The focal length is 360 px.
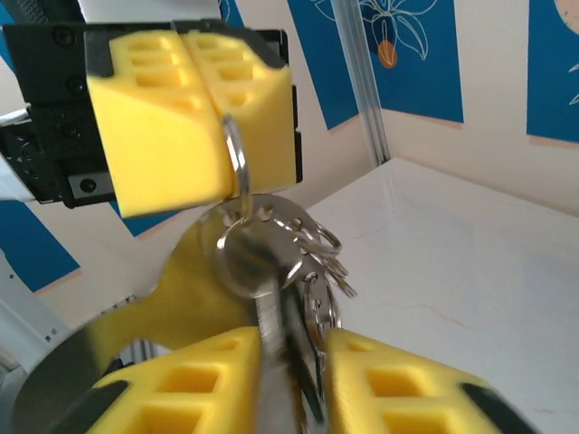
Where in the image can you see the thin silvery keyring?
[236, 162]

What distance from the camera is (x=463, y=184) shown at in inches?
28.99

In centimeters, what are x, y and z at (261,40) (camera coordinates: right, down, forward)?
(-0.8, -5.7, 11.4)

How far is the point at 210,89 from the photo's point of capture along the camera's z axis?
0.081 metres

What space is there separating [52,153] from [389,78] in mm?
800

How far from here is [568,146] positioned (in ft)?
1.741

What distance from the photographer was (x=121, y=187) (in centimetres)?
8.4

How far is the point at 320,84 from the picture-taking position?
2.739ft

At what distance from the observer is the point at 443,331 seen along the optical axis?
492mm

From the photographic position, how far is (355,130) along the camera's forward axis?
924 mm

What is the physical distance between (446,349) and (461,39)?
1.641 feet

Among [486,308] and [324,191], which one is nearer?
[486,308]

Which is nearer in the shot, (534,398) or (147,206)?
(147,206)

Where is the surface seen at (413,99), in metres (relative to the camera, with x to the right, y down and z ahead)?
(0.275, -0.257, 0.770)

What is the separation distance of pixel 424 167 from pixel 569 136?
0.332 meters

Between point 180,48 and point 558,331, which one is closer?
point 180,48

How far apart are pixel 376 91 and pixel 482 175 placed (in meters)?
0.326

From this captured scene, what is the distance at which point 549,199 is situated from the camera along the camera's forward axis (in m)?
0.602
